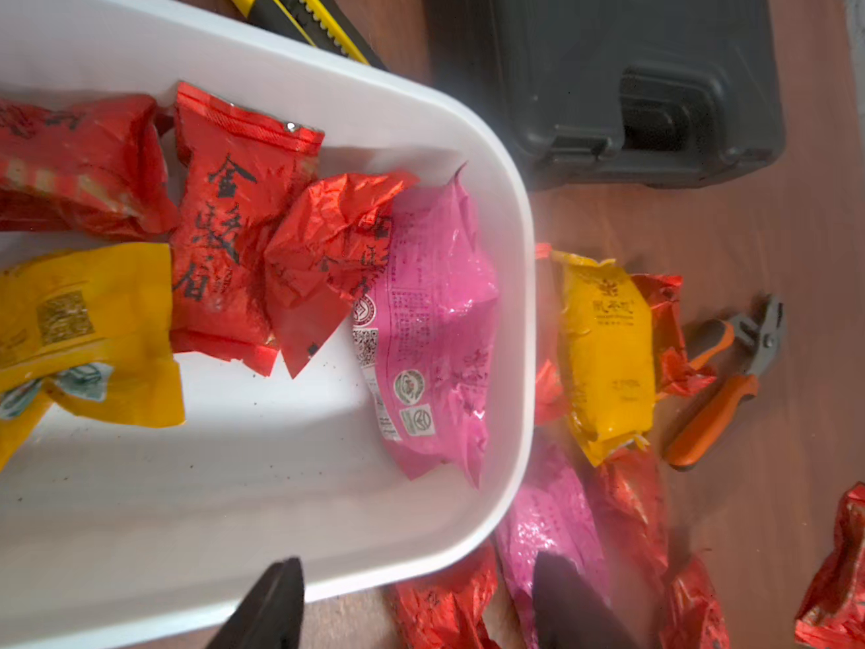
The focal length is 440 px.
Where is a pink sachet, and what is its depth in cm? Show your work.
Pixel: (425, 318)
Opposite edges: (412, 478), (435, 188)
Apparent size = sqrt((435 - 412)^2 + (478 - 188)^2) = 291 px
True size: about 11.9 cm
Distance = focal length * true size / apparent size = 440 * 11.9 / 291 = 18.0 cm
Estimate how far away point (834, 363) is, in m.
0.446
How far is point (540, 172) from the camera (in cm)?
21.3
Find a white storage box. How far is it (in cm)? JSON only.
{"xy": [2, 604], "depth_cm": 11.6}
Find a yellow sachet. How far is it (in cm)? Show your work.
Pixel: (605, 321)
Opposite edges: (599, 262), (619, 446)
Apparent size = sqrt((619 - 599)^2 + (446 - 262)^2) = 185 px
True size: about 10.1 cm
Distance = focal length * true size / apparent size = 440 * 10.1 / 185 = 24.0 cm
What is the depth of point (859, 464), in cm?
45.8
